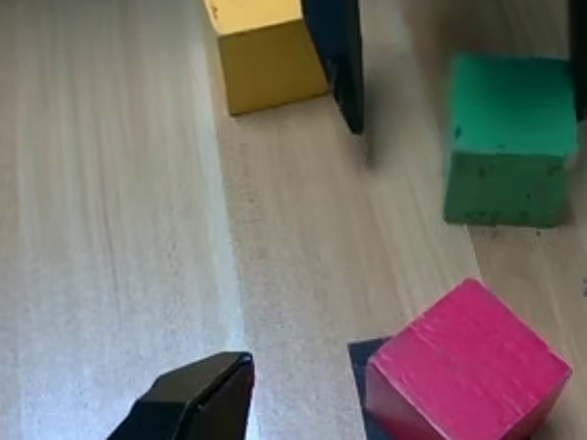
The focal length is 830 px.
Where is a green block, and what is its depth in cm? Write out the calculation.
Position in the image: (510, 104)
Opposite edges: (509, 223), (515, 59)
Size in the image = √((515 - 509)² + (223 - 59)²) = 164 px
True size ≈ 5.5 cm
Depth = focal length × true size / size in the image = 830 × 5.5 / 164 = 27.8 cm
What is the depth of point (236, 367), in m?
0.121
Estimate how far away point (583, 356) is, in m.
0.268
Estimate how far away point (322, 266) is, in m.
0.277
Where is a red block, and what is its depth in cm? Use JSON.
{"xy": [463, 386], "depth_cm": 22.1}
